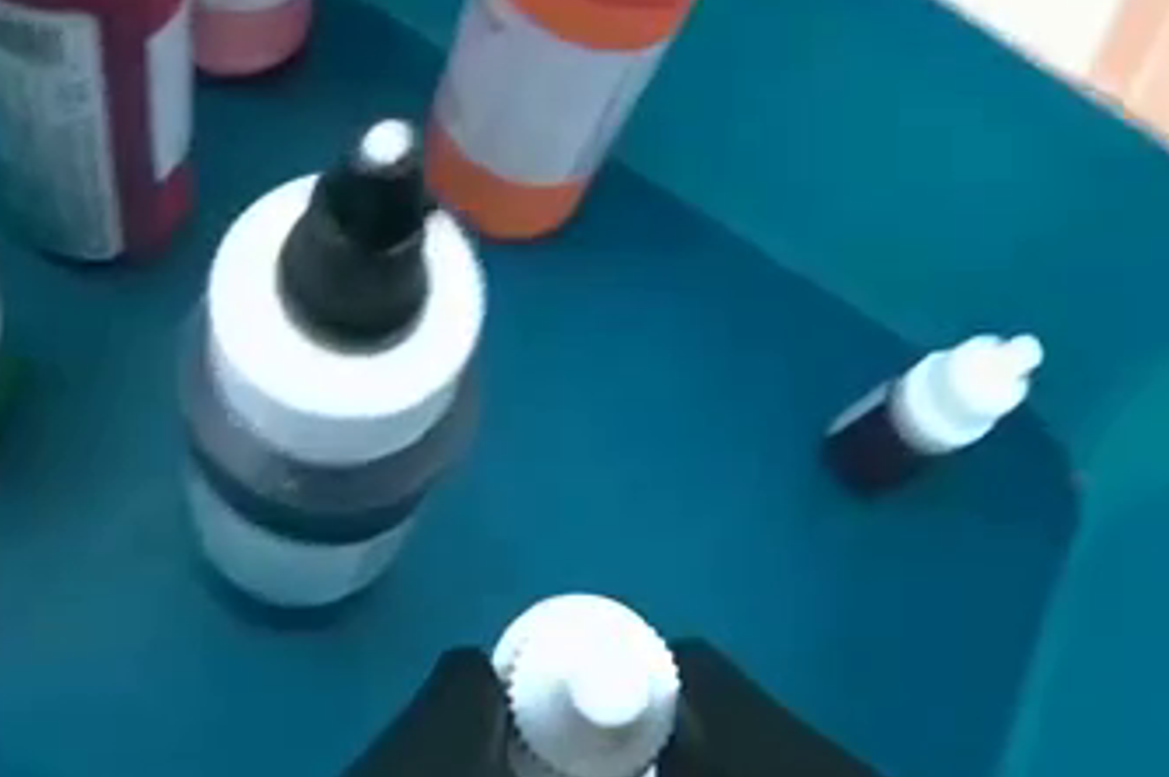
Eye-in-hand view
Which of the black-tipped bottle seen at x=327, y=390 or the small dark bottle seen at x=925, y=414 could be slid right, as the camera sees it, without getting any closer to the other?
The small dark bottle.
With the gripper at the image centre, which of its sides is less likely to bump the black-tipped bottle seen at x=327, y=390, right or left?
Right.
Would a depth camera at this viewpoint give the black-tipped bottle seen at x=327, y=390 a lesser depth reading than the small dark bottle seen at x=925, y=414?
Yes.
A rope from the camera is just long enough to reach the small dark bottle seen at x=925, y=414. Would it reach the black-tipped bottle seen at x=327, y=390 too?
Yes.
